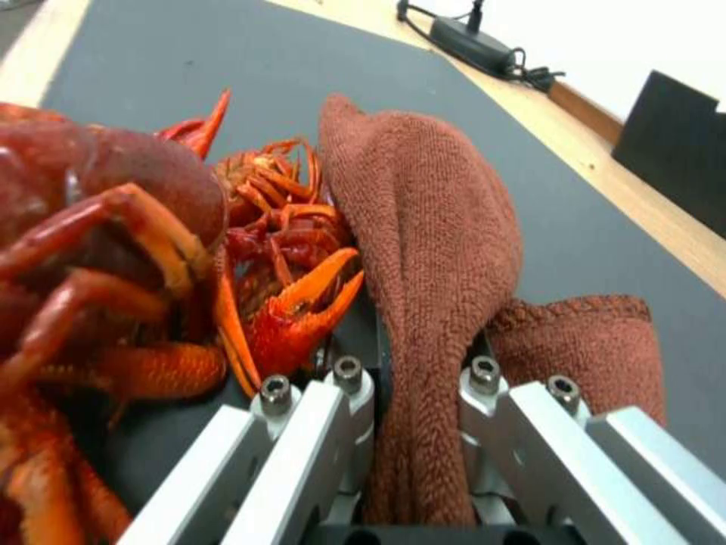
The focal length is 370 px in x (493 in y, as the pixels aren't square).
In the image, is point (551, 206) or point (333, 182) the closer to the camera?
point (333, 182)

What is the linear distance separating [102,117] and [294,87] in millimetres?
134

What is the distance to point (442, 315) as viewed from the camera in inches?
4.07

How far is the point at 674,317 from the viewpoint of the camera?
0.729 ft

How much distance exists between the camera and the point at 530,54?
680 millimetres

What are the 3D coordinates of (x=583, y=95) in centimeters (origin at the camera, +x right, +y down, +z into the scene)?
(34.3, -20.8, 57.1)

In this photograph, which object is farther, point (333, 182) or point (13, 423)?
point (333, 182)

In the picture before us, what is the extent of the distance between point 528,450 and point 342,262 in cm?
7.4

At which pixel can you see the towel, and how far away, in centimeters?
(423, 249), 11.5 centimeters

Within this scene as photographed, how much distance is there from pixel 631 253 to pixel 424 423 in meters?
0.254

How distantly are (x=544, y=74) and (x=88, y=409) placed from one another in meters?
0.661

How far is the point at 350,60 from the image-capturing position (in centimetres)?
37.1

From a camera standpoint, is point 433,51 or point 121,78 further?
point 433,51

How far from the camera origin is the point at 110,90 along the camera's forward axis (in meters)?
0.195

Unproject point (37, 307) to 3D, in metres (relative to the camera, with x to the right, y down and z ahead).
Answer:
(-0.072, 0.006, 0.081)

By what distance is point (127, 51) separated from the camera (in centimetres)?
23.1

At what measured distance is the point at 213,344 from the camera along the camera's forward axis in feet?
0.380

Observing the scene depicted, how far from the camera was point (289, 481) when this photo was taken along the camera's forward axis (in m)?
0.062
